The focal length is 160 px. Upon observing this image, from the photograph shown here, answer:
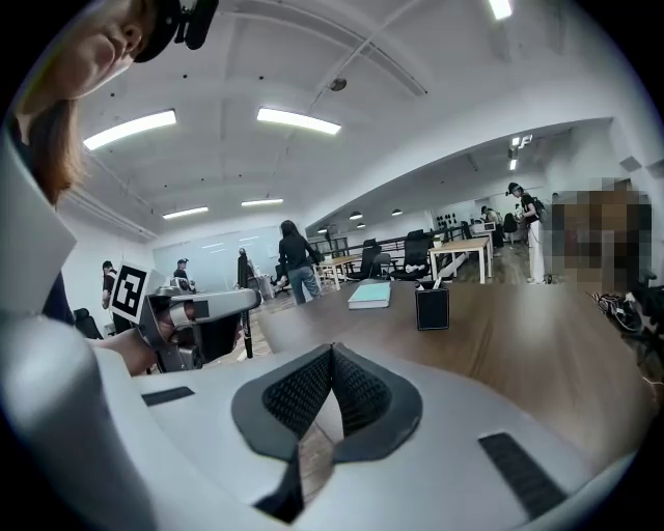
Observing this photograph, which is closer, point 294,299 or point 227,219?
point 294,299

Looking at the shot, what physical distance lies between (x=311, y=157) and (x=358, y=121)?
1.568 meters

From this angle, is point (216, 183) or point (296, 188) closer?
point (216, 183)

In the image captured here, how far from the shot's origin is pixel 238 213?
4663 millimetres

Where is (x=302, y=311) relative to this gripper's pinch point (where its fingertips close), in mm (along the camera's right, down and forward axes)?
(-149, 179, 664)

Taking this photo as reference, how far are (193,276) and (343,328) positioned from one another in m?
5.656

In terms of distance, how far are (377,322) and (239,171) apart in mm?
4891

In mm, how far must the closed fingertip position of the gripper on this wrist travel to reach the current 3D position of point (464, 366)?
321

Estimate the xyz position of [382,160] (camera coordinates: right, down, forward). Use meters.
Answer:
(0.971, -2.098, 2.698)

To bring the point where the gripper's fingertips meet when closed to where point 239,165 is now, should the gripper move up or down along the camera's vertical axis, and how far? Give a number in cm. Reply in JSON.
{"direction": "up", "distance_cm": 263.2}

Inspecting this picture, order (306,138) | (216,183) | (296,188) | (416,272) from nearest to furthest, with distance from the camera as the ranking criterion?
(416,272) < (306,138) < (216,183) < (296,188)

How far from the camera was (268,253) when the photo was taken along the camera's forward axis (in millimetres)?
5140

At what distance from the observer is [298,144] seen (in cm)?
307.2

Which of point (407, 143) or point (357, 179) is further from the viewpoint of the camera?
point (357, 179)

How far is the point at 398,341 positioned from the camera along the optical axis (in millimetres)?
374

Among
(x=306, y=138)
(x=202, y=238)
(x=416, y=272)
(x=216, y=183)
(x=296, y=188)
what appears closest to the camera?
(x=416, y=272)

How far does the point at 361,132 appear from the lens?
9.361 feet

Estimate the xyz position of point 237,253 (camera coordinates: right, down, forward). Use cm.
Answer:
(-314.8, -40.4, 466.7)

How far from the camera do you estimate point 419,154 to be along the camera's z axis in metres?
2.084

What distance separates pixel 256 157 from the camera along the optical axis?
3.182 meters

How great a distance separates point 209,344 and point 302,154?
445.3 cm

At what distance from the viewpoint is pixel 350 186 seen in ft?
11.808

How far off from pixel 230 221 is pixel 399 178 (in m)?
5.048

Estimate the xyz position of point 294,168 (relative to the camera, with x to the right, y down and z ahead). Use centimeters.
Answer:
(-113.6, -282.9, 406.3)

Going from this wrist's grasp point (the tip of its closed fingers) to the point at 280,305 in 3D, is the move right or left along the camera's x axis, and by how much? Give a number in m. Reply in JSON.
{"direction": "left", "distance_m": 1.297}

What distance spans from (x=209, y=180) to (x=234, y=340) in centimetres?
521.7

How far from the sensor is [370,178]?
119.85 inches
